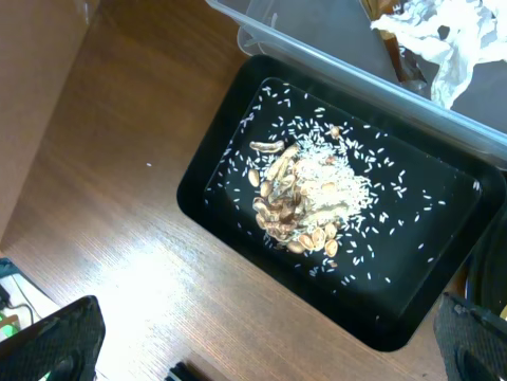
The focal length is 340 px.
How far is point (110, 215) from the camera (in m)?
0.460
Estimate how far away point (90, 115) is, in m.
0.476
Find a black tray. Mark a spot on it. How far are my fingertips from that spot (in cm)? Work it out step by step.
Where the fingertips would meet: at (269, 313), depth ≈ 9.5 cm
Black tray: at (378, 306), depth ≈ 34.0 cm
Forward = object depth - fingertip depth = 34.0 - 9.5 = 24.5 cm
Right of the fingertips ≈ 10.6 cm
Down from the fingertips ≈ 8.0 cm
Distance = sqrt(forward^2 + right^2 + down^2) = sqrt(24.5^2 + 10.6^2 + 8.0^2) = 27.9 cm
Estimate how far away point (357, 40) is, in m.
0.356
